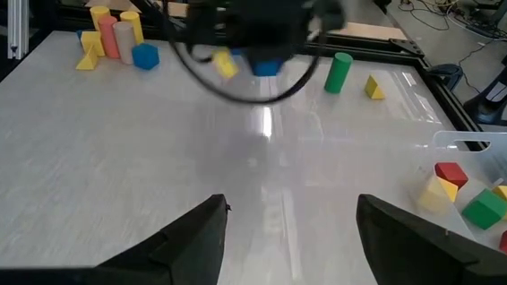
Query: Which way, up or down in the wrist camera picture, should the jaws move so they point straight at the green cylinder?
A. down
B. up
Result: B.
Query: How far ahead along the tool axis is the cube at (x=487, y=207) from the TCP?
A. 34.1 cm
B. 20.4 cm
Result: B.
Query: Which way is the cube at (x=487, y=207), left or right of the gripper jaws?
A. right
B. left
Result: A.
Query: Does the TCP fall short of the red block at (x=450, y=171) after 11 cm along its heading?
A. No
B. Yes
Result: B.
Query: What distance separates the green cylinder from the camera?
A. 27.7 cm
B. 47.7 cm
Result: B.
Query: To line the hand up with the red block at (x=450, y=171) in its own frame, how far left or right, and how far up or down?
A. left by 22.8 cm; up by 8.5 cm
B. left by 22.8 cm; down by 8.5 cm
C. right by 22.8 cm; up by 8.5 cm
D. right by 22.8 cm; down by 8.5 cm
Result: D.
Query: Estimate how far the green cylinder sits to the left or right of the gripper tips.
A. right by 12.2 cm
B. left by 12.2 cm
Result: A.
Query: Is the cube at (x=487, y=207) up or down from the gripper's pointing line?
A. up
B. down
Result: B.
